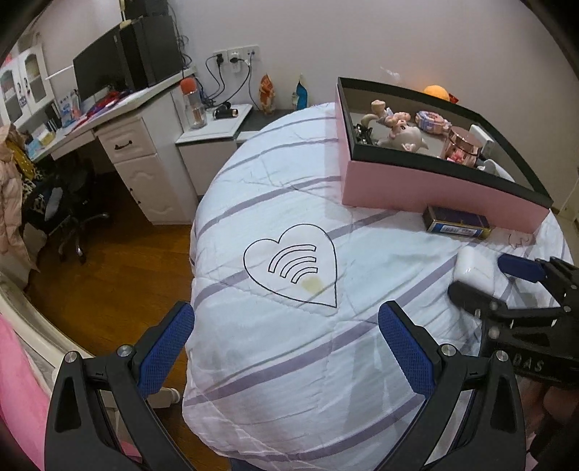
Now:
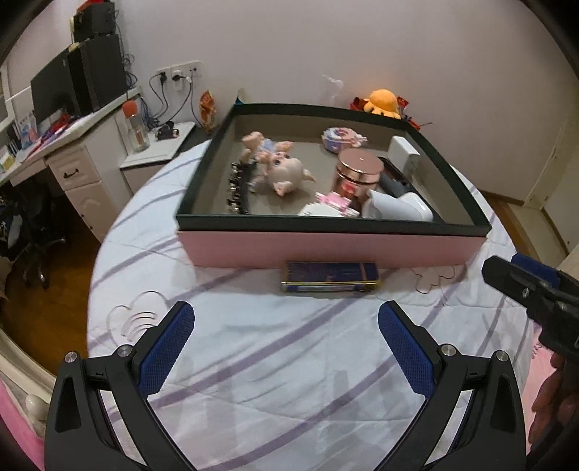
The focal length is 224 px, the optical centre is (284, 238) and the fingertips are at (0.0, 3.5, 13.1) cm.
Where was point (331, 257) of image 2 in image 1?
[458, 206]
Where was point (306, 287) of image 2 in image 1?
[446, 227]
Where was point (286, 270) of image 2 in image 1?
[431, 210]
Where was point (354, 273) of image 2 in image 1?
[475, 220]
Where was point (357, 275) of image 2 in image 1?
[477, 222]
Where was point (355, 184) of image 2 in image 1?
[464, 153]
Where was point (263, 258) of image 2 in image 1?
[409, 201]
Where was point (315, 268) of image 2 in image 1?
[450, 212]
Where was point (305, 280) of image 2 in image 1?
[447, 220]
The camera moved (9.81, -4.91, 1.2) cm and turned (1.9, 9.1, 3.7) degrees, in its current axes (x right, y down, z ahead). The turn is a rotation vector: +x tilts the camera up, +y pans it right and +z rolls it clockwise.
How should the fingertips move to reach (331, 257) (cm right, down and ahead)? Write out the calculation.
Same point in image 1: (458, 206)
Lens distortion: too large to triangulate
Depth by eye: about 17.0 cm
Right of the camera = (x - centre x) * depth / focal length = (331 - 284) * 17.0 / 224 = 3.6 cm
Down from the camera = (y - centre y) * depth / focal length = (257 - 238) * 17.0 / 224 = 1.4 cm
Offset = (right, down, depth) - fingertips = (3.6, 1.4, 17.0) - (0.0, 3.5, 13.1) = (3.6, -2.1, 3.9) cm
Is that point where the fingertips would close? no
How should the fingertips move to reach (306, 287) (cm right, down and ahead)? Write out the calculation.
Same point in image 1: (446, 227)
Lens distortion: too large to triangulate
Depth by eye: about 16.4 cm
Right of the camera = (x - centre x) * depth / focal length = (306 - 284) * 16.4 / 224 = 1.6 cm
Down from the camera = (y - centre y) * depth / focal length = (287 - 238) * 16.4 / 224 = 3.6 cm
Offset = (right, down, depth) - fingertips = (1.6, 3.6, 16.4) - (0.0, 3.5, 13.1) = (1.6, 0.1, 3.3) cm
Is that point where the fingertips would close? no
